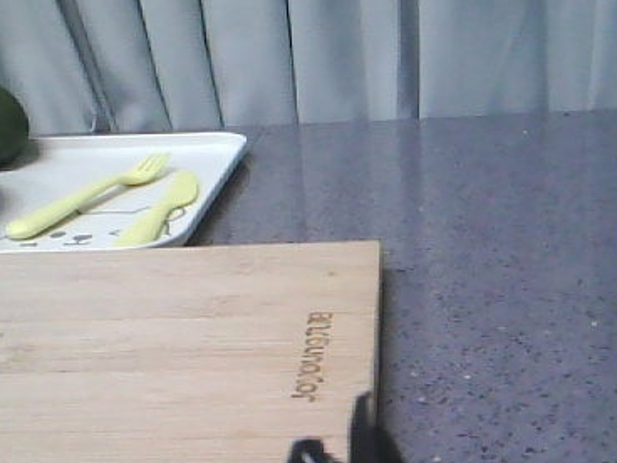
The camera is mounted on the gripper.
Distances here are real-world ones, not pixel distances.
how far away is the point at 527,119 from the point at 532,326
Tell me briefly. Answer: That's roughly 40.5 centimeters.
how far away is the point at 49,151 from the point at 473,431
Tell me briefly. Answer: That's roughly 51.7 centimeters.
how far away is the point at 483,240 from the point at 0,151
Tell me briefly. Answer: That's roughly 39.4 centimeters.
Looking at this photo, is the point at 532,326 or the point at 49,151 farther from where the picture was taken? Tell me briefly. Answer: the point at 49,151
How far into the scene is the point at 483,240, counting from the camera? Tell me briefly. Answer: Its depth is about 46.1 centimeters.
